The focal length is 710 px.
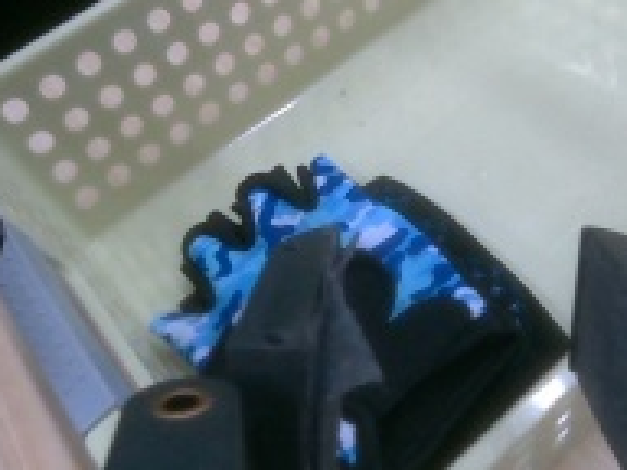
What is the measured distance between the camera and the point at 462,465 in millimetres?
134

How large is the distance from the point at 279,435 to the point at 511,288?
16.4cm

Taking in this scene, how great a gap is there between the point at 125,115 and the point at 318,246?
21.0 centimetres

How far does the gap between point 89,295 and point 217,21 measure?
0.121 meters

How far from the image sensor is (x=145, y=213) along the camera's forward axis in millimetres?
311

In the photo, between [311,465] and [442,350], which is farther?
[442,350]

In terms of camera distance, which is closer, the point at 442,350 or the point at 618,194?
the point at 442,350

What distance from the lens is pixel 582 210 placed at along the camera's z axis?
0.253 meters

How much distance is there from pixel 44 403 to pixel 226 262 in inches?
3.40

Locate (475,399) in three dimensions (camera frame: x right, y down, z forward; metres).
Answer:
(0.047, 0.047, 0.200)

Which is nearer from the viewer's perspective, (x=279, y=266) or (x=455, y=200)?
(x=279, y=266)

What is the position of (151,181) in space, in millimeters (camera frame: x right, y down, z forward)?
(-67, -23, 309)

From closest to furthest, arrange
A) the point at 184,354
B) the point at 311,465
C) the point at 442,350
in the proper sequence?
the point at 311,465
the point at 442,350
the point at 184,354

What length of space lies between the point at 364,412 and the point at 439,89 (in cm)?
16.4

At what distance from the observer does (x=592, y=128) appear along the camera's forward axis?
273 millimetres

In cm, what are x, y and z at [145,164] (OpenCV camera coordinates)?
(-6.8, -2.9, 30.4)

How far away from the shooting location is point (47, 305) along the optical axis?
0.185m

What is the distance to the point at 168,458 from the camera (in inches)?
2.45

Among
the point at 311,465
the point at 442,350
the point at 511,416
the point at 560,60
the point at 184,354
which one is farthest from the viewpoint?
the point at 560,60

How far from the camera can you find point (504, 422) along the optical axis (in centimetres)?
13.6

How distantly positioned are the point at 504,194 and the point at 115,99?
0.502ft

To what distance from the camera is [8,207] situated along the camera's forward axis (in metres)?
0.225

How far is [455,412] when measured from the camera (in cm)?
19.8
